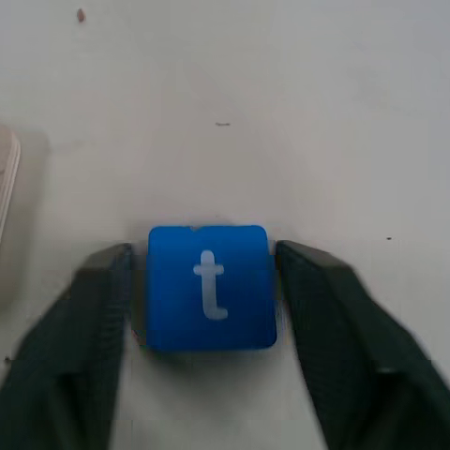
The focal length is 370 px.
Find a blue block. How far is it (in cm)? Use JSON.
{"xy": [211, 274], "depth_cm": 9.6}
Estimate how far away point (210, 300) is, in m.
0.09
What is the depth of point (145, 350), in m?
0.10
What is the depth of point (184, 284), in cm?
9.6
